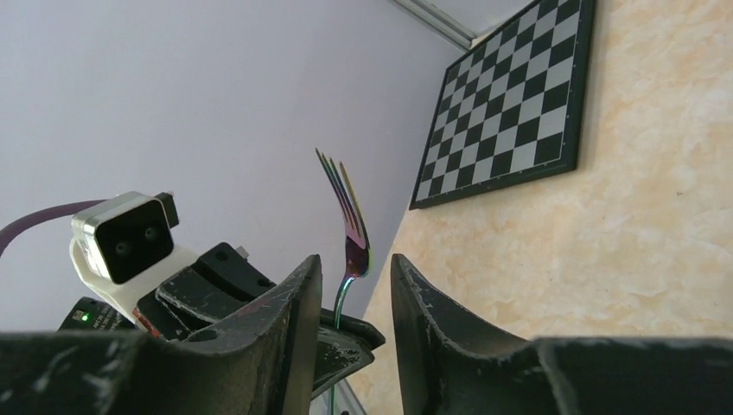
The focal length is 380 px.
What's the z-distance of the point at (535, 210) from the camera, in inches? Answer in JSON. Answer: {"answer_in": 17.4}
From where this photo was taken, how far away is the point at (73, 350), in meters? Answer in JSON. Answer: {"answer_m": 0.032}
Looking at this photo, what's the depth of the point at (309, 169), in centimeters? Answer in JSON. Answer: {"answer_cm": 70.7}
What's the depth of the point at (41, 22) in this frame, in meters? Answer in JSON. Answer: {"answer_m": 0.550}
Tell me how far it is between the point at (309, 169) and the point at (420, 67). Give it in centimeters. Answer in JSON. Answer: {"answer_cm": 31.5}
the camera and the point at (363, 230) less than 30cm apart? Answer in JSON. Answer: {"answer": true}
